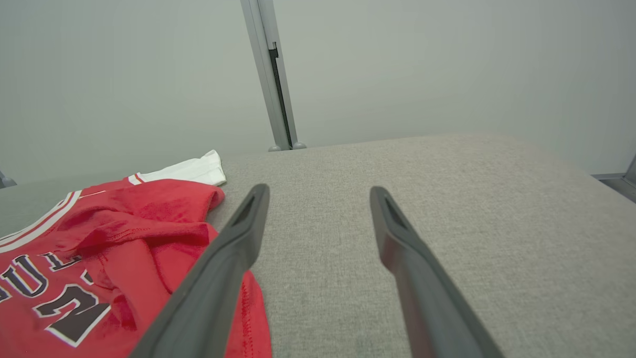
How far back from the lens is the surface at [583, 54]?
Options: 32 inches | 21 inches | 49 inches
-> 21 inches
Compare the depth of the jersey at pixel [92, 255] and the surface at [388, 279]; which is closer to the camera?
Options: the surface at [388, 279] | the jersey at pixel [92, 255]
-> the surface at [388, 279]
Estimate the camera's range to the surface at [50, 112].
Options: 27 inches | 112 inches | 55 inches | 14 inches
-> 27 inches
The surface at [64, 161] and the surface at [373, 146]: which one is nearer to the camera?
Options: the surface at [373, 146] | the surface at [64, 161]
-> the surface at [373, 146]
Quick one: depth of the surface at [325, 237]?
Options: 9 inches | 6 inches
-> 9 inches
I'd like the distance from the camera to the surface at [54, 260].
Options: 16 inches | 9 inches | 5 inches
-> 9 inches
Next, the distance between the jersey at pixel [92, 255] and the surface at [388, 279].
Options: 10 inches | 7 inches
-> 10 inches
